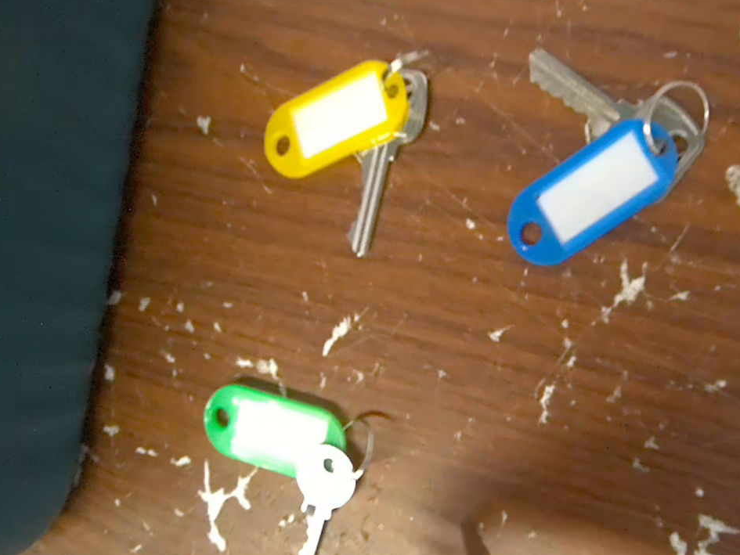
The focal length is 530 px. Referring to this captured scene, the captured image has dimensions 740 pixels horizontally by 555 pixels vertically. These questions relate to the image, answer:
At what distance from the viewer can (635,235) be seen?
0.448ft

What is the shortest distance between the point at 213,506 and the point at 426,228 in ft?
0.363

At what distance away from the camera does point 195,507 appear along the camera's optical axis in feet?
0.598

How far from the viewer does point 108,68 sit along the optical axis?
18.5 centimetres

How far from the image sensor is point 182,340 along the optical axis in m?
0.192

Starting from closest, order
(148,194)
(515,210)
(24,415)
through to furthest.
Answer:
(515,210) < (24,415) < (148,194)

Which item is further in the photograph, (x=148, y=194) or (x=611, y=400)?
(x=148, y=194)

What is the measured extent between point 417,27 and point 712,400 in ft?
0.439

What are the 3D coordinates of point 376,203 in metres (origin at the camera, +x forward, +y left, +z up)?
(0.168, -0.004, 0.021)

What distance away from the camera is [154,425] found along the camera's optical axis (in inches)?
7.57

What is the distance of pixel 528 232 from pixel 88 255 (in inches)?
5.45

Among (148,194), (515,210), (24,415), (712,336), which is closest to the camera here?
(712,336)

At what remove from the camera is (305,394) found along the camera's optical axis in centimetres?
17.1

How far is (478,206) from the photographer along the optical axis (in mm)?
156

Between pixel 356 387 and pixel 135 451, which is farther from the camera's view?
pixel 135 451

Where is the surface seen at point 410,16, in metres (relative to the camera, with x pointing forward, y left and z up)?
(0.172, -0.015, 0.075)

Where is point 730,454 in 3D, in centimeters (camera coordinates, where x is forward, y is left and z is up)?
(12.0, -9.4, -4.3)

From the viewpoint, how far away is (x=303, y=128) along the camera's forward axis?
17.7cm

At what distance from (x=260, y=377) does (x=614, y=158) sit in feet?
0.410

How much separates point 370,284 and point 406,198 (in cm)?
2.7

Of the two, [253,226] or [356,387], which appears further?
[253,226]

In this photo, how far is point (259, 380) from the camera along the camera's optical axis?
0.584 ft

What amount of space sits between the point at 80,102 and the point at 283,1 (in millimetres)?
68
